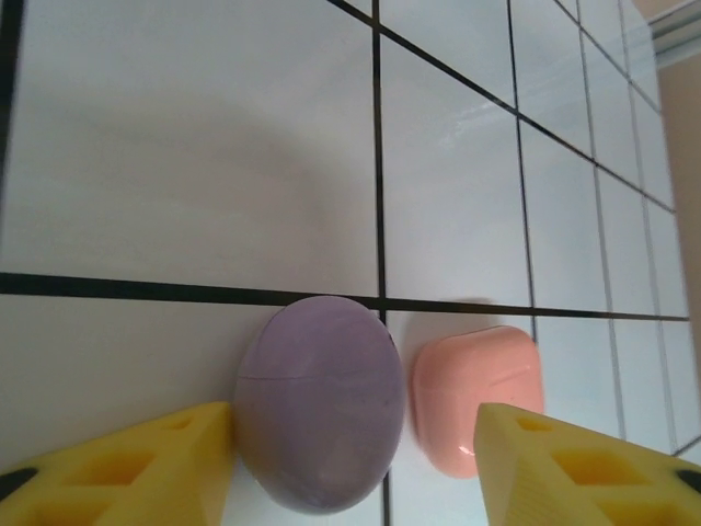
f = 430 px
### Camera distance of pixel <333, 449>, in m? Reply in plain English.
Roughly 0.088 m from the viewpoint.

### How far back from the lens is pixel <573, 359>, in m? Reply in plain English.
Close to 0.226 m.

### whats closer to the camera pixel <211, 450> or pixel <413, 421>
Reply in plain English.
It looks like pixel <211, 450> is nearer.

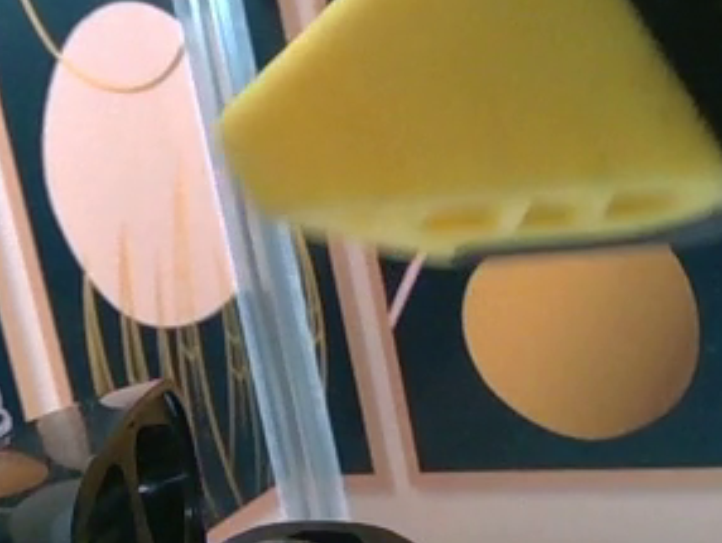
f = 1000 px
### Camera distance of pixel <541, 481>, in m? Reply in plain English.
Roughly 0.789 m from the viewpoint.

### How far back from the lens is pixel <516, 173>, in m? Reply in plain English.
Close to 0.125 m.

### whats closer to the camera pixel <407, 11> or pixel <513, 364>
Reply in plain English.
It looks like pixel <407, 11> is nearer.

